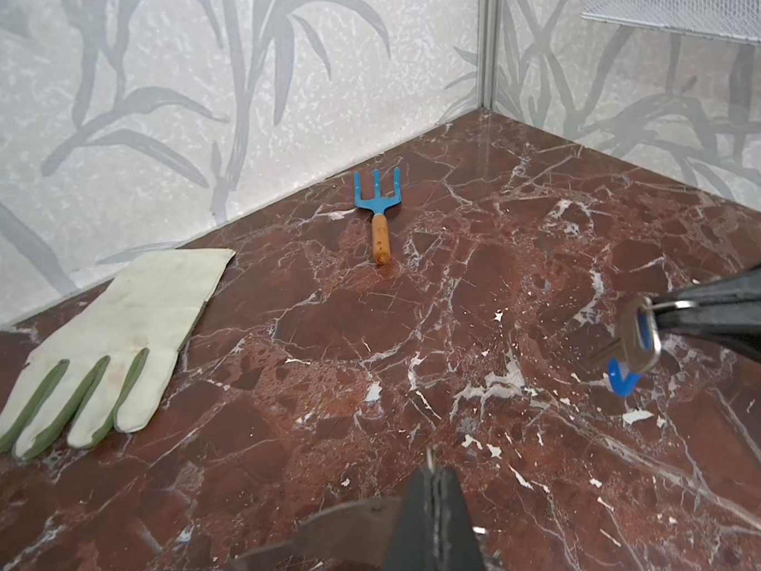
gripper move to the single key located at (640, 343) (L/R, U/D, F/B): 74 mm right, then 7 mm up, then 48 mm forward
